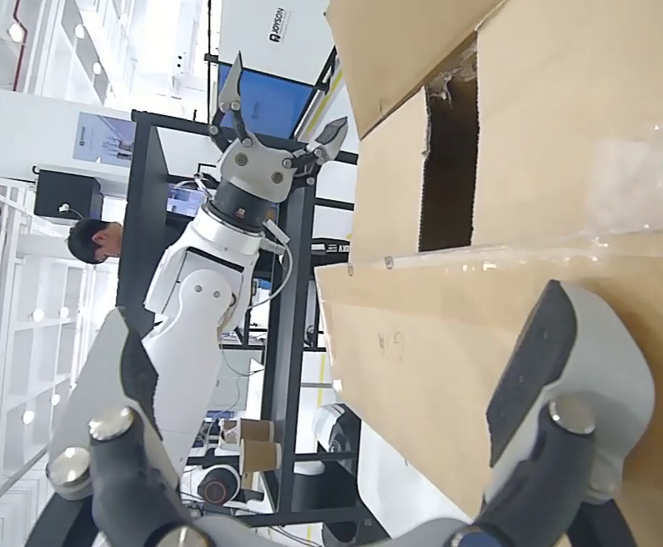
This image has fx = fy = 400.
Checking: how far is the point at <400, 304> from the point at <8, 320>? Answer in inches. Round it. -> Straight line: 215 inches.
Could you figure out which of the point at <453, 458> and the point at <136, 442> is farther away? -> That would be the point at <453, 458>.
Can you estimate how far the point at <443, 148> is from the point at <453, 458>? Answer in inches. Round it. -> Close to 7 inches.
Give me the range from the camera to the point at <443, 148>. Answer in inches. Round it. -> The point at <443, 148> sits about 10 inches away.
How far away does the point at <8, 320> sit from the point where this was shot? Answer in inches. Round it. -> The camera is 172 inches from the point at <8, 320>.
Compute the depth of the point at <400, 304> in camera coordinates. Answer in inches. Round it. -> Estimated at 8 inches.
